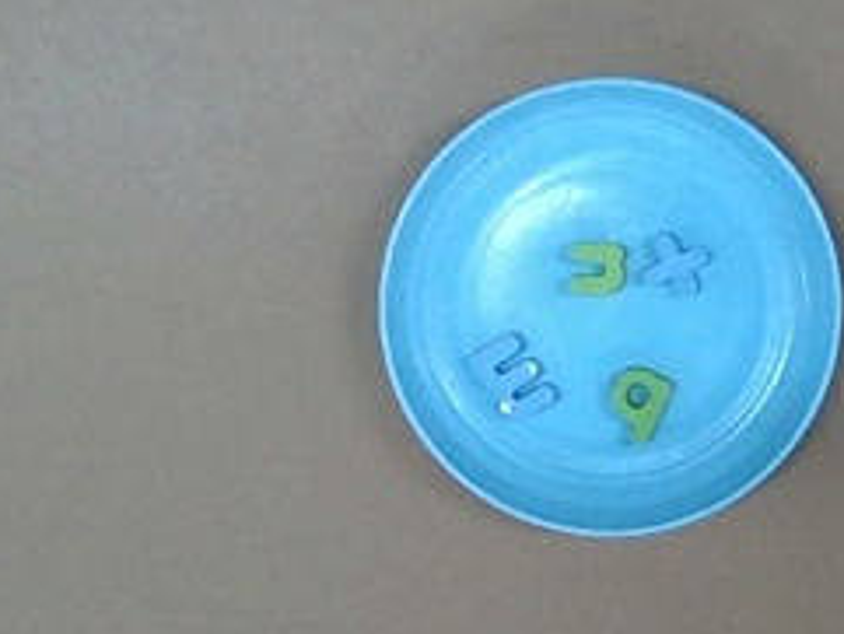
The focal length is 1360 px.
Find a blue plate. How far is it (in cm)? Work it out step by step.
Pixel: (611, 271)
Opposite edges: (379, 308), (842, 308)
Apparent size = 842 - 379 = 463 px
True size ≈ 20.1 cm
Depth = focal length · true size / apparent size = 1360 · 20.1 / 463 = 59.0 cm
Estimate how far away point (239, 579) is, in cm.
62.6
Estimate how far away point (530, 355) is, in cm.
60.8
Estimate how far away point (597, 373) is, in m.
0.610
